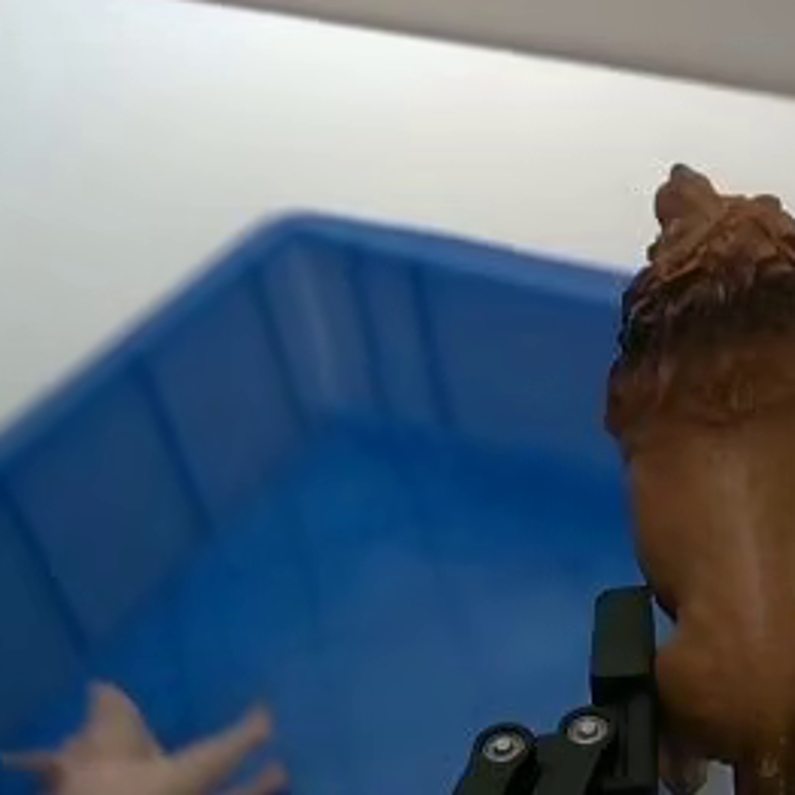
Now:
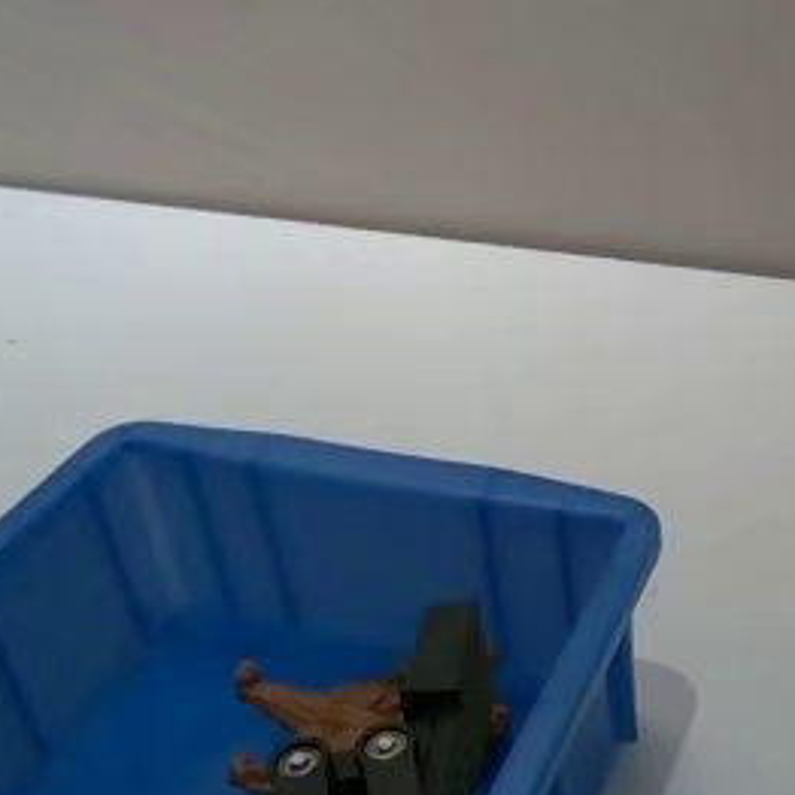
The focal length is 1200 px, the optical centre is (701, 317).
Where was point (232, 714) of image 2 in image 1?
[384, 506]
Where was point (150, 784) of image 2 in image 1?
[305, 564]
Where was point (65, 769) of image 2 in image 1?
[226, 543]
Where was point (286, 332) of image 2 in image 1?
[440, 147]
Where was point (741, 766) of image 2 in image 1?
out of view
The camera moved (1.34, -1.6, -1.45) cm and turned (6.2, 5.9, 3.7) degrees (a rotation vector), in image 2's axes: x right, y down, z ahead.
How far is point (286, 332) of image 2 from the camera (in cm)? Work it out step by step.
Match in image 1: (440, 147)
Lens distortion: small
Corrected for the turn = (440, 147) rotated by (-6.2, -5.9, -3.7) degrees = (303, 297)
Parallax in y = 297 - 332 = -35 px
Pixels from centre = 297 - 317 = -20 px
Depth = (focal length · move down - pixels from centre · move ahead) / parallax = (1200 · (-1.6) - (-20) · (-1.45)) / (-35) = (-1920 - 29) / (-35) = -1949 / (-35) = 55.7 cm
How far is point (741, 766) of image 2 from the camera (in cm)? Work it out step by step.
Match in image 1: out of view, so can't triangulate
Depth ≈ 34.1 cm
